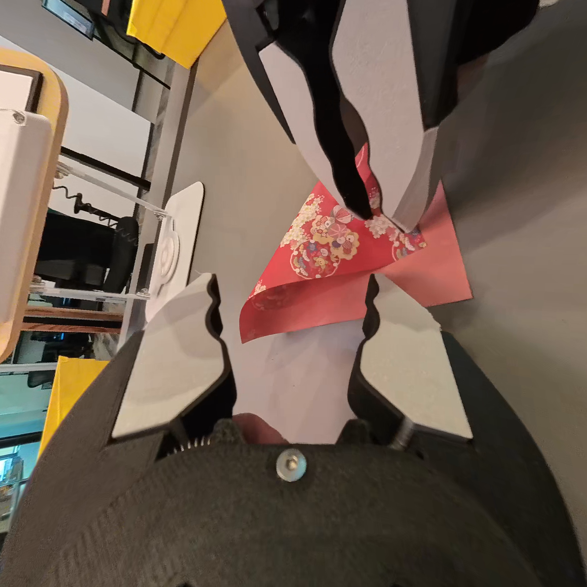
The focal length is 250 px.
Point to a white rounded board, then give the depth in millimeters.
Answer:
(187, 228), 364 millimeters

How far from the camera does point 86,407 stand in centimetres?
6.3

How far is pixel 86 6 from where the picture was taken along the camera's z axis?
6.332 ft

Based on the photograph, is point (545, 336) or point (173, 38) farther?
point (173, 38)

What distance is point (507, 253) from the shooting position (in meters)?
0.10

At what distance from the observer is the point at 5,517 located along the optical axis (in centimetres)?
445.8

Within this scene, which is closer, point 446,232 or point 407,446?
point 407,446

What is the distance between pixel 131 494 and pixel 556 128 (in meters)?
0.18

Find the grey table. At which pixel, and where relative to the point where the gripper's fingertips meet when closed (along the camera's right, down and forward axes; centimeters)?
(254, 159), offset (-4.2, -13.3, 12.0)

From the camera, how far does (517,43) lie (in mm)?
111

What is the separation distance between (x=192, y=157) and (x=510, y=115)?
422 mm

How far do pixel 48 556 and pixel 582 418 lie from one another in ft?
0.47

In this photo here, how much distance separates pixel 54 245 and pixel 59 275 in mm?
200

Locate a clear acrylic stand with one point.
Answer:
(165, 251)

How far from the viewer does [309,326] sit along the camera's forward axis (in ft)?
0.55

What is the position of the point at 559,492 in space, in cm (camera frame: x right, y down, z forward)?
(5.2, 3.9, 4.8)

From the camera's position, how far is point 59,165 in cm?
27.7

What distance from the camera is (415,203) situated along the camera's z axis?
0.11 meters

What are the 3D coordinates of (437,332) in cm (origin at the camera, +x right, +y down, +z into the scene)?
(5.0, 1.4, 8.6)

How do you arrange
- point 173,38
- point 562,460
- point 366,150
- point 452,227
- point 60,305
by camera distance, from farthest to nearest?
point 60,305, point 173,38, point 366,150, point 452,227, point 562,460

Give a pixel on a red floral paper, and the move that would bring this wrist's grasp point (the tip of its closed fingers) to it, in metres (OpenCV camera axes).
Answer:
(333, 254), offset (0.024, -0.013, 0.007)
